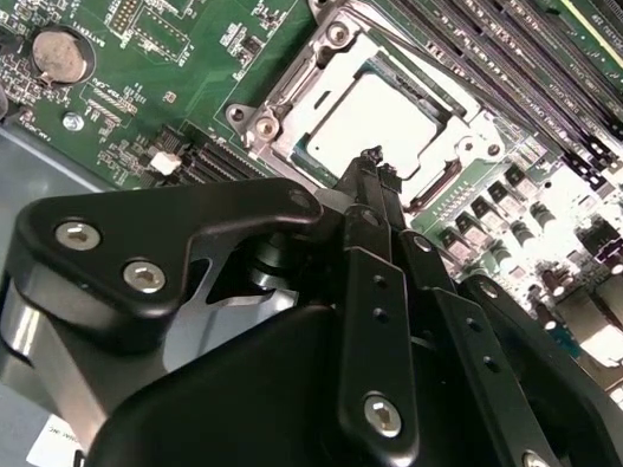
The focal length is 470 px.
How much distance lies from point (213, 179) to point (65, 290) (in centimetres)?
13.7

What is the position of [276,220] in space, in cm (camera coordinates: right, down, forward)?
(-0.8, -0.3, 10.3)

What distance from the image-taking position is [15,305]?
0.247ft

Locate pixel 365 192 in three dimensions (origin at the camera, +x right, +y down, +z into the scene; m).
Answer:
(0.016, -0.012, 0.140)

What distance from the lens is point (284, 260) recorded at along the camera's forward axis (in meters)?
0.110

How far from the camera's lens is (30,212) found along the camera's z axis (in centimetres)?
7.5

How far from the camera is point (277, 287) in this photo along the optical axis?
0.366 feet

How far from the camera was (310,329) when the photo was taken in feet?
0.276

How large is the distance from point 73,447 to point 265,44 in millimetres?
147

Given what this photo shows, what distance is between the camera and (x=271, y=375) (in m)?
0.072

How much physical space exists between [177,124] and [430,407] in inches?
6.26

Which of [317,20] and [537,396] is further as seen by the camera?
[317,20]

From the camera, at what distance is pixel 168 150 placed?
0.185 m

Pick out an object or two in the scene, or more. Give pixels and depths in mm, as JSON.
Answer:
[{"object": "cpu cover", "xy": [298, 73], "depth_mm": 176}]

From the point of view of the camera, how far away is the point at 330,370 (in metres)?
0.074

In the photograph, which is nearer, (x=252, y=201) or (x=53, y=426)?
(x=252, y=201)

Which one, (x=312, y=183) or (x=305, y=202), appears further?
(x=312, y=183)

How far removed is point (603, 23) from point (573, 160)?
2.14 inches
